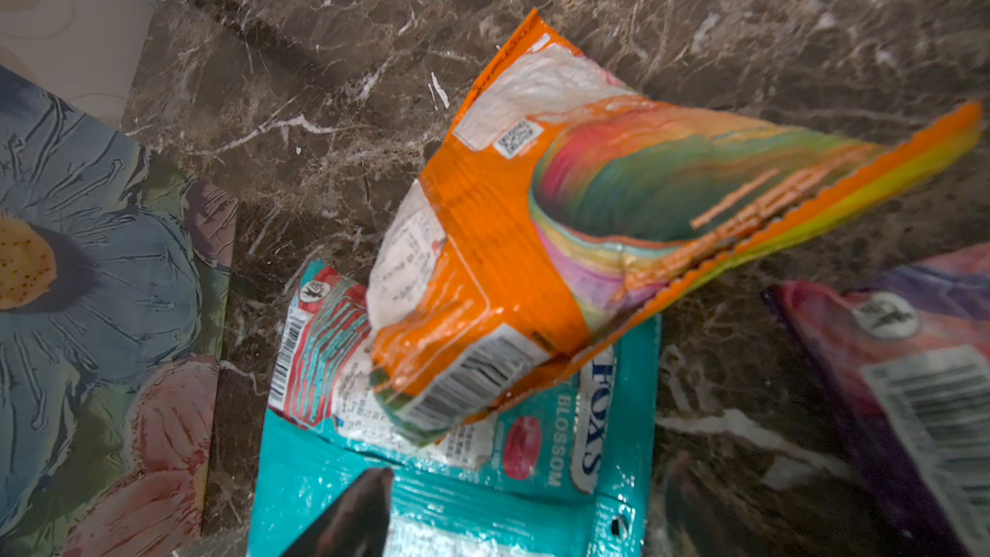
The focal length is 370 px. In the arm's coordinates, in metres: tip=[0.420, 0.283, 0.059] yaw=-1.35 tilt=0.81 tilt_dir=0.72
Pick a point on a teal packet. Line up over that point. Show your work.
Teal packet: at (520, 503)
Where the gripper would land: (558, 466)
Offset right in the image ≈ -0.012 m
Offset up in the image ≈ -0.011 m
Image right, in the arm's axes = (cos(yaw), sin(yaw)) = (cos(-1.35), sin(-1.35)) = (0.219, -0.976)
Image up, in the arm's axes = (-sin(yaw), cos(yaw)) = (0.976, 0.219)
Move = offset right × image right + offset up × image up = -0.012 × (0.219, -0.976) + (-0.011) × (0.976, 0.219) = (-0.013, 0.009) m
Target = tip + move = (0.420, 0.283) + (-0.013, 0.009) = (0.407, 0.292) m
Length of the move = √((-0.013)² + 0.009²) = 0.016 m
Already lined up (within 0.02 m)? 0.016 < 0.02, so yes
